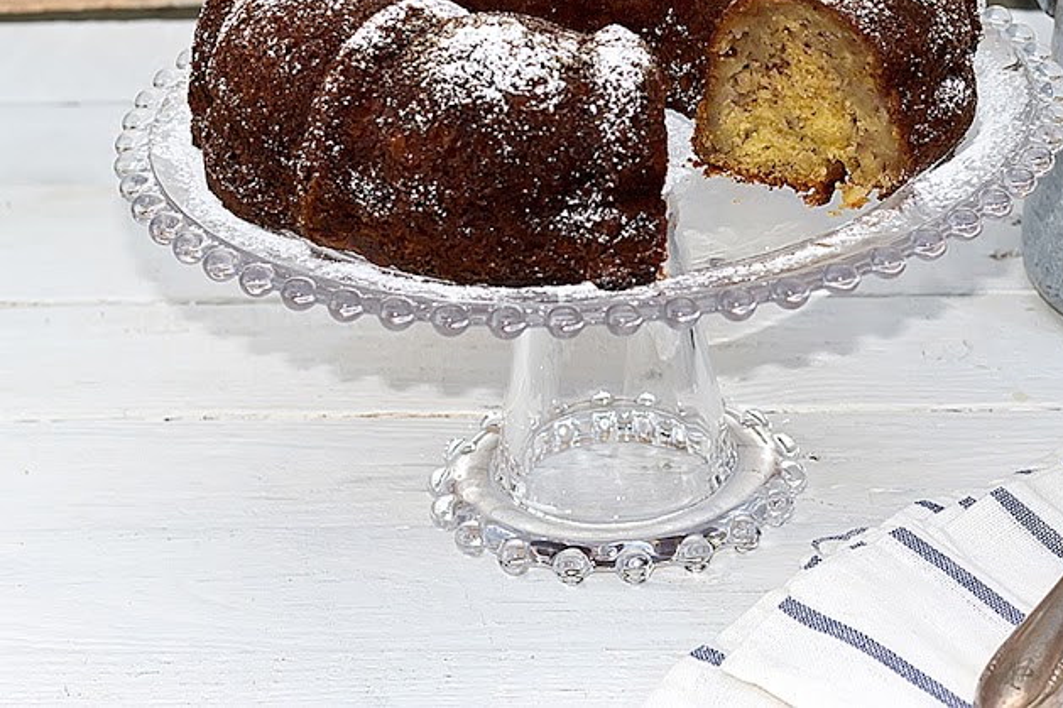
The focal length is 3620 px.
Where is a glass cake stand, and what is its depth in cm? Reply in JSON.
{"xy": [621, 354], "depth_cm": 114.4}
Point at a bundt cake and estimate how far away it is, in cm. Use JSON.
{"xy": [575, 46], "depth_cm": 102.2}
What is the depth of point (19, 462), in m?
1.150
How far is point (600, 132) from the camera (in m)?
1.012
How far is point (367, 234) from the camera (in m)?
1.018
